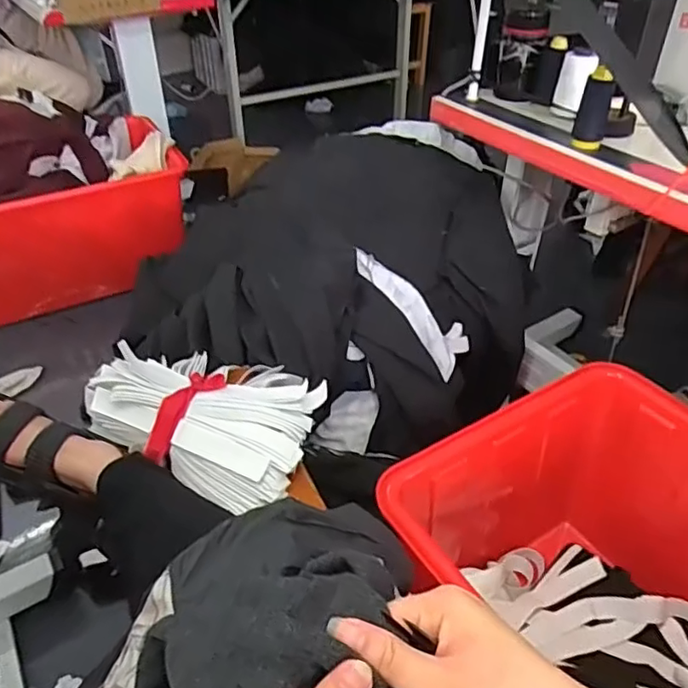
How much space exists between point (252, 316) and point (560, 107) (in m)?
0.643

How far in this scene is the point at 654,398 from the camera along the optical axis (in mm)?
1002

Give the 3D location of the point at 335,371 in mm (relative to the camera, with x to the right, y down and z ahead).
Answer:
(-14, 48, 1057)

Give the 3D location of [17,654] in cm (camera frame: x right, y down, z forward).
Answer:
(-55.2, 52.4, 102.1)

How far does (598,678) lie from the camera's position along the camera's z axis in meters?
0.878

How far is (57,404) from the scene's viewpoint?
152.0 centimetres

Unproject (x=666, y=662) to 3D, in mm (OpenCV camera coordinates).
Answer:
(515, 510, 966)

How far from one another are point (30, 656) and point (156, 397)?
1.882ft

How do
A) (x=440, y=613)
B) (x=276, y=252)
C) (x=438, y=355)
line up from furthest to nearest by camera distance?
(x=438, y=355) → (x=276, y=252) → (x=440, y=613)

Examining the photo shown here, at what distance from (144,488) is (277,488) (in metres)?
0.508

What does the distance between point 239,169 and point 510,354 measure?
1.630m

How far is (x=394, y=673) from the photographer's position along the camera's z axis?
0.283 metres

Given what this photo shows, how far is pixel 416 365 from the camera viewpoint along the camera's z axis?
112.7cm

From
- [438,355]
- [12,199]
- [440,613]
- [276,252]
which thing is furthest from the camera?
[12,199]

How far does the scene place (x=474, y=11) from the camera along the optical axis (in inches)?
41.95

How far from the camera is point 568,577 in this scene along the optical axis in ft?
3.542

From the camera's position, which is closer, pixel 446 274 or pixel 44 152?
pixel 446 274

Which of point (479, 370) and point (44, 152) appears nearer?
point (479, 370)

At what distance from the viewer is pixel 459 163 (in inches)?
50.78

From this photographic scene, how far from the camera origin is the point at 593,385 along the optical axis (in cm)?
104.4

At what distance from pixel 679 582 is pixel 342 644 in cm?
102.1

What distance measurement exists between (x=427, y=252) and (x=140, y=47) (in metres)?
1.570

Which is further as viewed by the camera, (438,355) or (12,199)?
(12,199)
